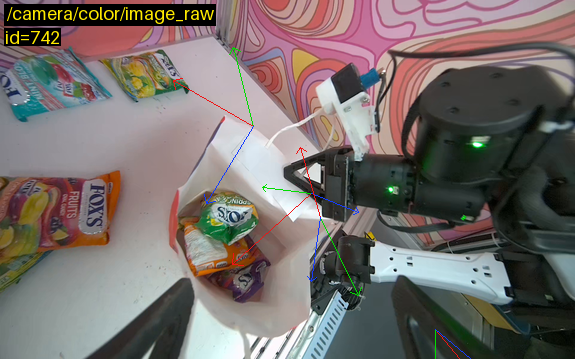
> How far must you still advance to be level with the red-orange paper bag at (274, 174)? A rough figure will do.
about 0.20 meters
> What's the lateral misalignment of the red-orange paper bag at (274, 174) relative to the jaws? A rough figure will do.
left 0.02 meters
